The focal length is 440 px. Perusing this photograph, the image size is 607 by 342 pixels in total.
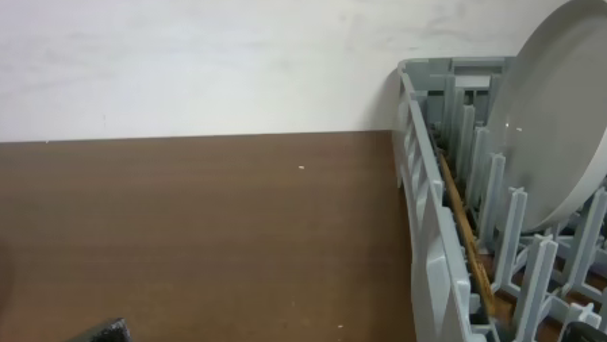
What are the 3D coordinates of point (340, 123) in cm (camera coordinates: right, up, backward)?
(5.3, 6.7, -62.5)

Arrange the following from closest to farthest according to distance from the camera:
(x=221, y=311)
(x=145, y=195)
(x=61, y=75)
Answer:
(x=221, y=311) < (x=145, y=195) < (x=61, y=75)

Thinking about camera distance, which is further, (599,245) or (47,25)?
(47,25)

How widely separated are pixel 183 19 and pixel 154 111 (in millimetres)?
140

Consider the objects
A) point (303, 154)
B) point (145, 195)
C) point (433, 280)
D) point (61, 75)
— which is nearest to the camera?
point (433, 280)

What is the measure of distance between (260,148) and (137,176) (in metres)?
0.16

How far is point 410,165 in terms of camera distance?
0.35 meters

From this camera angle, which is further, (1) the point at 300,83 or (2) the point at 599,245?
(1) the point at 300,83

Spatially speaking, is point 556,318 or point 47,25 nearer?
point 556,318

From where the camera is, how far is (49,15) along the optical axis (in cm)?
59.0

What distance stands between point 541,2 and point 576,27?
231 millimetres

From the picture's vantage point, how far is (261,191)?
0.50 m

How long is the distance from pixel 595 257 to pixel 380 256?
178mm

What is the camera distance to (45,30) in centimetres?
60.0

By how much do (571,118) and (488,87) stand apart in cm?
25.1

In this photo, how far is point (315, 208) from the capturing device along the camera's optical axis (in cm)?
45.8

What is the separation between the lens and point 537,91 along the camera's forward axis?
0.38m

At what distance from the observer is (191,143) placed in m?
0.63

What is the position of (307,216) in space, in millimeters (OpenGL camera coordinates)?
(5, -47, -446)

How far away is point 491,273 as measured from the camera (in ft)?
1.12

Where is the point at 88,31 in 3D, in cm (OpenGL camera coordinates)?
(-27.8, 18.1, -59.5)

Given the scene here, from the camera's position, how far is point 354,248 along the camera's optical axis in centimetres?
39.4

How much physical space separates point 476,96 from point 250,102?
30.6 centimetres
